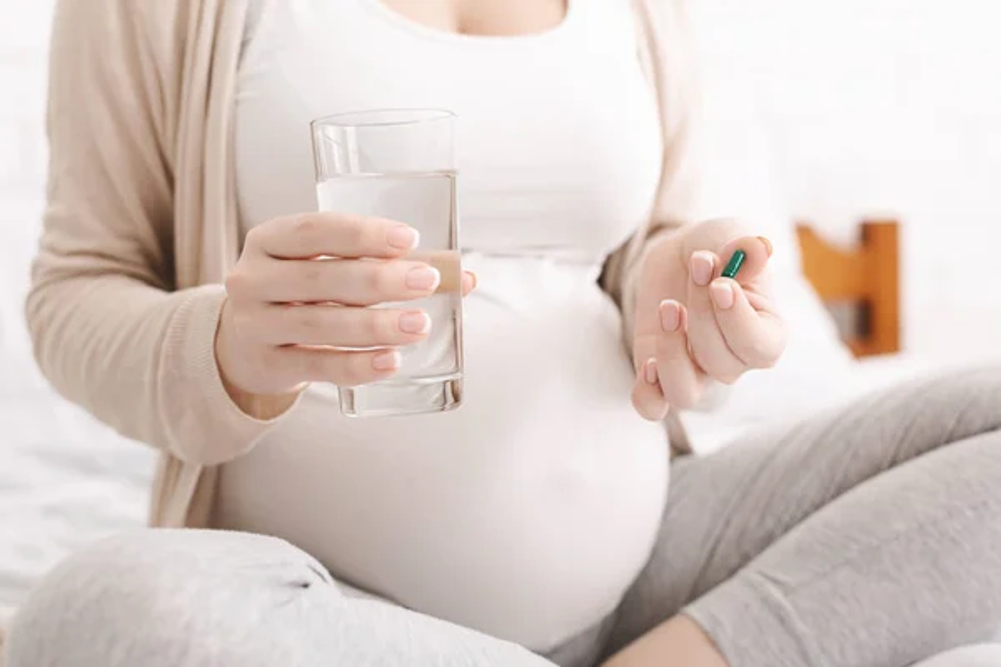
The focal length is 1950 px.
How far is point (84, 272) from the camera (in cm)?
112.5
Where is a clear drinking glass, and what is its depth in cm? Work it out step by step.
Location: (422, 202)
Edge pixels: (382, 112), (429, 409)
Span in the image = √((429 - 382)² + (409 - 112)²) = 301 px
Actual span ≈ 14.0 cm
Distance = focal length · actual span / span in the image = 1950 · 14.0 / 301 = 90.7 cm
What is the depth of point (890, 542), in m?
1.089
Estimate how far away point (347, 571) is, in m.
1.099
